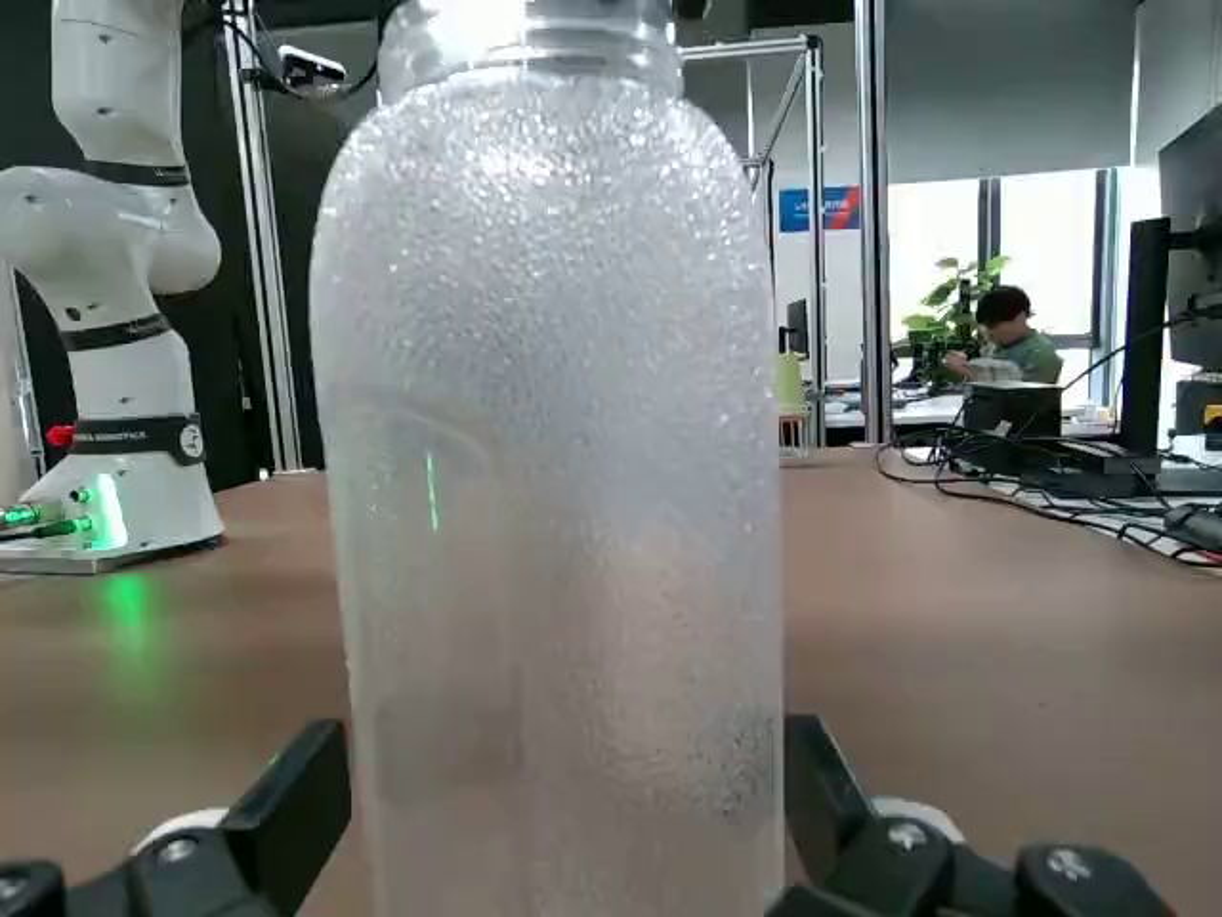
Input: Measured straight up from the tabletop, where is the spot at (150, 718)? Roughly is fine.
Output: ~0 mm
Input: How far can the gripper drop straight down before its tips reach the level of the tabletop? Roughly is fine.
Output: ~107 mm
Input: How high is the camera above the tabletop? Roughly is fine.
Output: ~181 mm
